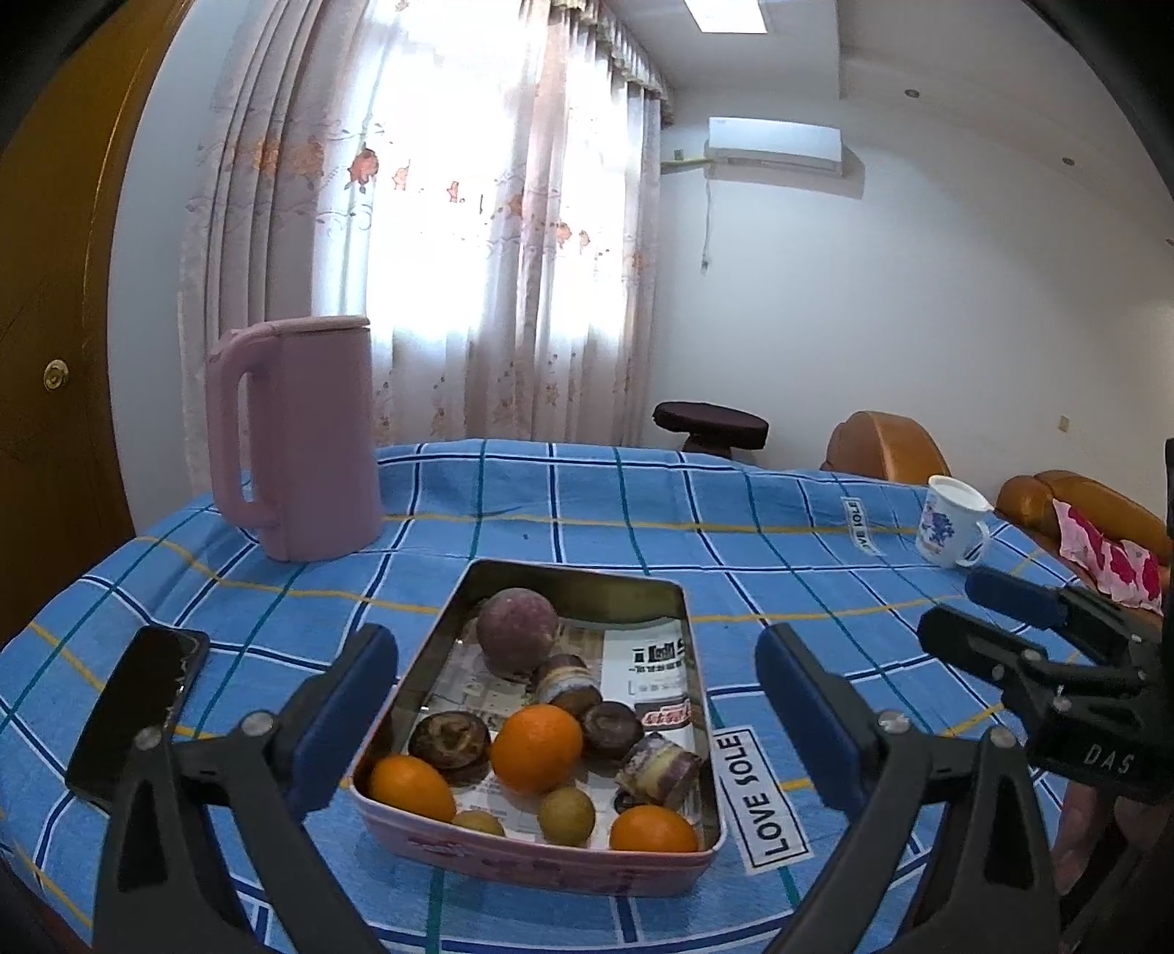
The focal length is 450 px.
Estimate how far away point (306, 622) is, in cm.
27.7
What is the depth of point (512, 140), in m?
1.125
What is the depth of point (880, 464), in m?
1.253
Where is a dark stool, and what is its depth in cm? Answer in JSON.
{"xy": [709, 423], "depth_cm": 208.1}
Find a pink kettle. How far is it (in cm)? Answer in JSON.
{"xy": [301, 441], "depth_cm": 32.7}
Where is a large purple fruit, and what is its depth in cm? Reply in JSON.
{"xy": [518, 628], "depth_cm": 25.3}
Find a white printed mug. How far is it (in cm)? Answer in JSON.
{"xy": [951, 522], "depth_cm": 41.5}
